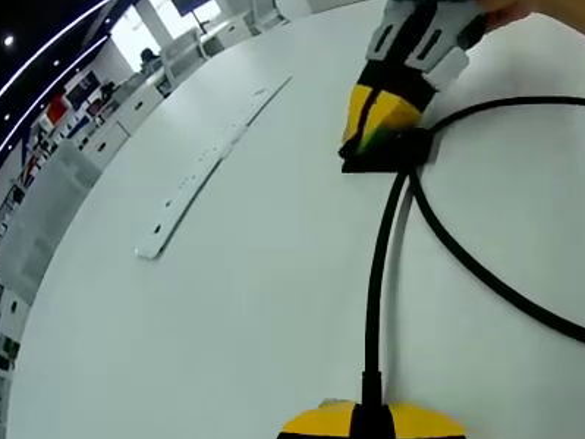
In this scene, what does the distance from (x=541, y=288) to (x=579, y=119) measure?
5.71 inches

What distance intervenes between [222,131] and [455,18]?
0.998ft

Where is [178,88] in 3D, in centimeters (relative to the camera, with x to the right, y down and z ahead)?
(-38.9, -42.0, 89.6)

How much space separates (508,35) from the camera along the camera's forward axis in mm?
253

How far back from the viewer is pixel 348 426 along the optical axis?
2.97 inches

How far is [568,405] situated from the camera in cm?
6.6

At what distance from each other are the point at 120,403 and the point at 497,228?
29.6cm

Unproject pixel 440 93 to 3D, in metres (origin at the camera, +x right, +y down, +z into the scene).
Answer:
(0.119, -0.111, 0.226)

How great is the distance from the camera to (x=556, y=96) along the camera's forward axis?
6.26 inches

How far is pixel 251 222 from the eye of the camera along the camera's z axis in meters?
0.232

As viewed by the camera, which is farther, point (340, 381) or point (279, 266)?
point (279, 266)

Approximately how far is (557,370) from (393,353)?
0.243 feet

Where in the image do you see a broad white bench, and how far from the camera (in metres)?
(211, 334), 0.185 metres

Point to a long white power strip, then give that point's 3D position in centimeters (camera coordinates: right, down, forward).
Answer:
[201,168], at (-10.5, -5.9, 34.1)

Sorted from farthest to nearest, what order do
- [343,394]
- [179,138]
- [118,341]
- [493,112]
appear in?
[179,138] → [118,341] → [493,112] → [343,394]

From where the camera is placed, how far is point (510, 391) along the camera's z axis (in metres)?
0.085

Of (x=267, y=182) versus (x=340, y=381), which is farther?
(x=267, y=182)

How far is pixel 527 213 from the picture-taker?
0.414 ft

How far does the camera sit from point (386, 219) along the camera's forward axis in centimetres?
16.1
